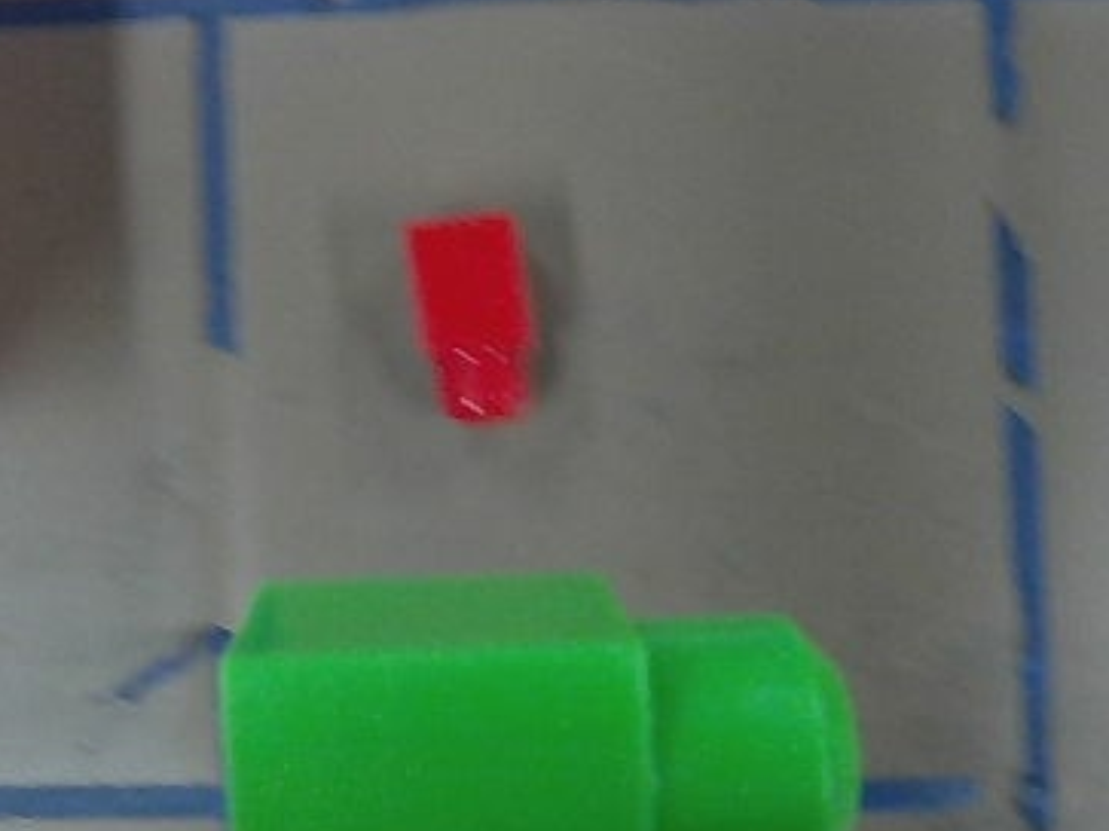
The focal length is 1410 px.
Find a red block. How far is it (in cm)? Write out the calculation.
Pixel: (468, 261)
Opposite edges: (463, 218), (489, 421)
Span in the image = sqrt((489 - 463)^2 + (421 - 218)^2) = 205 px
Actual span ≈ 5.8 cm
Depth = focal length * actual span / span in the image = 1410 * 5.8 / 205 = 39.9 cm
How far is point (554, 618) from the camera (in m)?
0.14
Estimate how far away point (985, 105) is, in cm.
42.2
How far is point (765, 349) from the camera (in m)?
0.42
